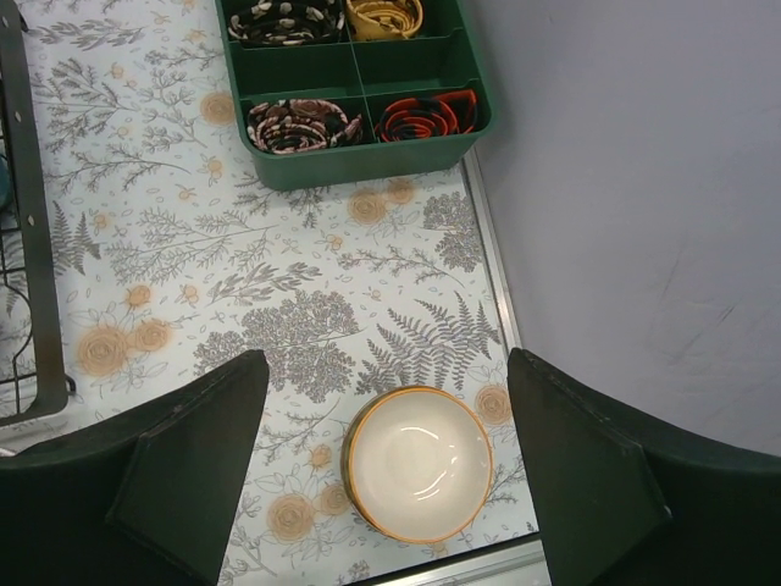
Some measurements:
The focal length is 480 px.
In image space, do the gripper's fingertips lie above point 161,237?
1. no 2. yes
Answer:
1
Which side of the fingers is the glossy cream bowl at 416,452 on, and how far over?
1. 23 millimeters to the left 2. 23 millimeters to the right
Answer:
2
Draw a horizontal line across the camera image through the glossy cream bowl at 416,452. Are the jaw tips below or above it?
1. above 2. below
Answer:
1
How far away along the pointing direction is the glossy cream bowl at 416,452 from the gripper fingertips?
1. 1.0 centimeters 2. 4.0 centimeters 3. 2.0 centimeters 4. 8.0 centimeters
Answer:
4
